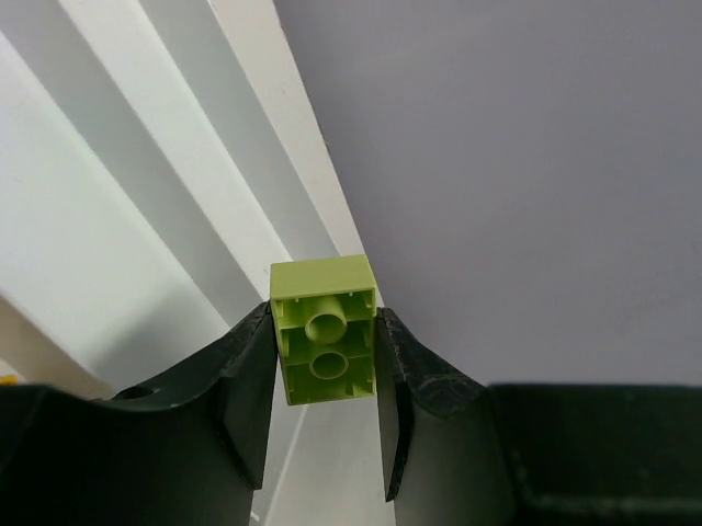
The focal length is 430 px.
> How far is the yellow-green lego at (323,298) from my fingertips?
around 1.7 cm
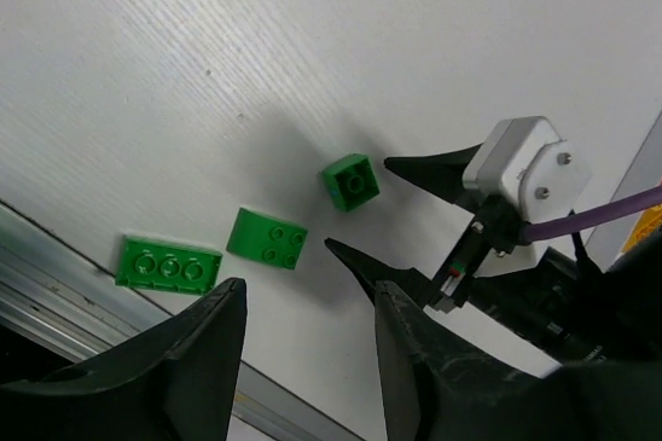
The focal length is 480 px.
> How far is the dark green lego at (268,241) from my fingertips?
around 18.4 cm
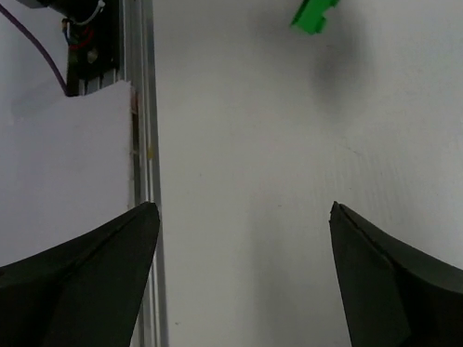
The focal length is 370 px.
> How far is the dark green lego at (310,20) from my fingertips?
around 10.7 cm
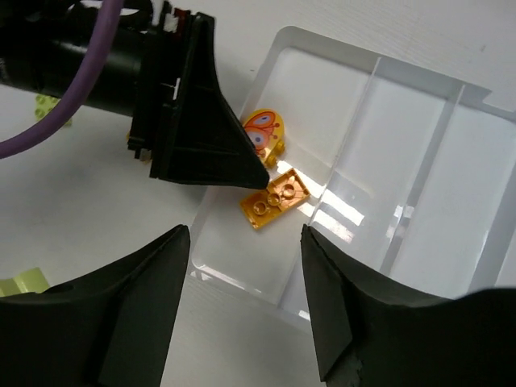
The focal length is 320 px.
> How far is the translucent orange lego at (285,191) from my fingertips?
around 16.2 cm
